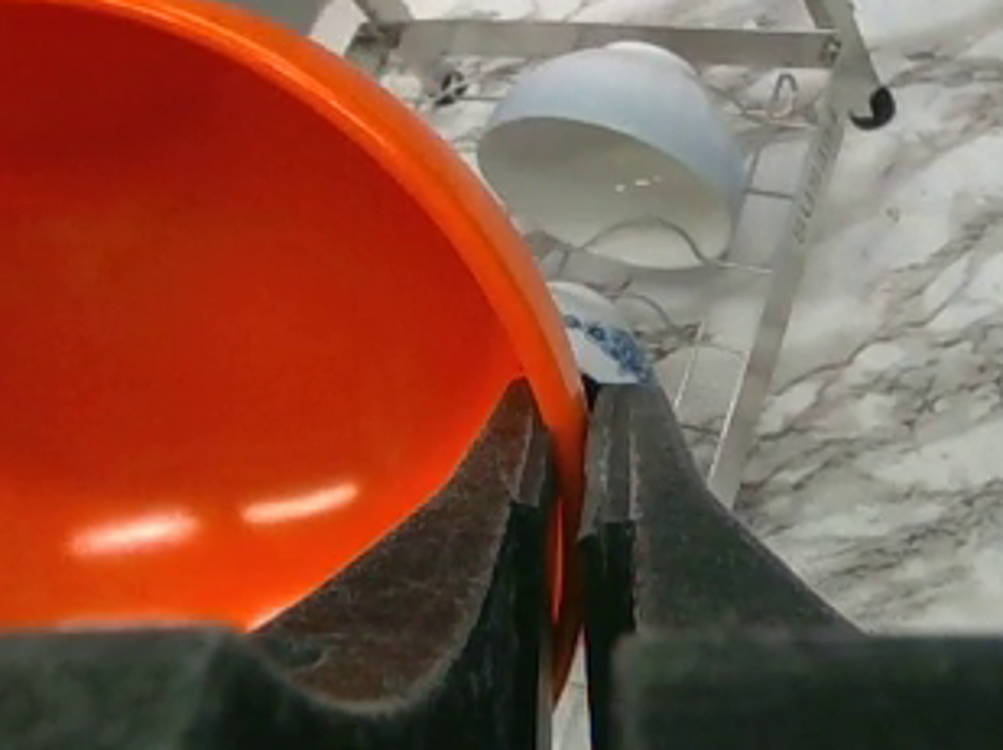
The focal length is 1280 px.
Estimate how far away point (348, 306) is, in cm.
17.1
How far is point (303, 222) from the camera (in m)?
0.17
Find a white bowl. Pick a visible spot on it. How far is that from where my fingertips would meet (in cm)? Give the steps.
Where the fingertips would meet: at (583, 406), depth ≈ 14.9 cm
White bowl: at (611, 147), depth ≈ 52.6 cm
Forward = object depth − fingertip depth = 52.6 − 14.9 = 37.7 cm
Right of the fingertips ≈ -0.6 cm
Down from the fingertips ≈ -6.0 cm
Distance = √(forward² + right² + down²) = √(37.7² + (-0.6)² + (-6.0)²) = 38.2 cm
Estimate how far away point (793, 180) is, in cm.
63.8
